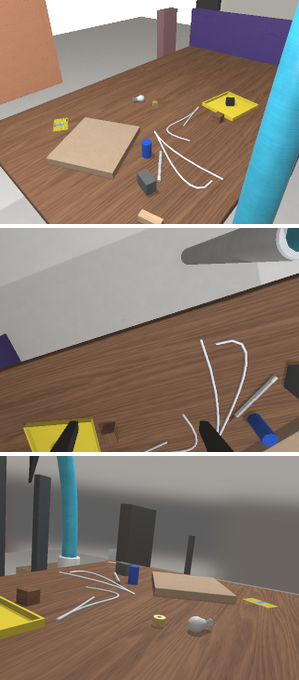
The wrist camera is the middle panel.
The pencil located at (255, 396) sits 16in from the gripper's fingertips.
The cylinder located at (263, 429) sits 17in from the gripper's fingertips.
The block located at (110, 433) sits 15in from the gripper's fingertips.
